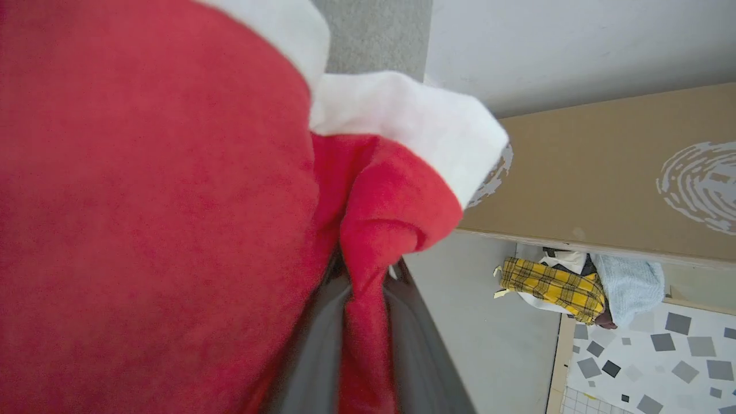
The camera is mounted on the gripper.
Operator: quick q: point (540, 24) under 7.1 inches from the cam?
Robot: No
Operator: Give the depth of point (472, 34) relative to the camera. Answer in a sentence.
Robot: The range from the camera to point (472, 34) is 17.5 inches.
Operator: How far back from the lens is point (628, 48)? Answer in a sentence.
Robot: Along the camera's viewing axis, point (628, 48) is 16.2 inches out.
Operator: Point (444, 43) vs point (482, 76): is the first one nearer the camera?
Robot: Yes
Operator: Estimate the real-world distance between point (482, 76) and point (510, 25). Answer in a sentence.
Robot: Point (482, 76) and point (510, 25) sit about 5.3 inches from each other.
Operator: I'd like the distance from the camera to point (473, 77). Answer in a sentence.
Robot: The distance between the camera and point (473, 77) comes out to 21.8 inches.
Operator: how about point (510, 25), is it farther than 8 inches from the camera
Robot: Yes
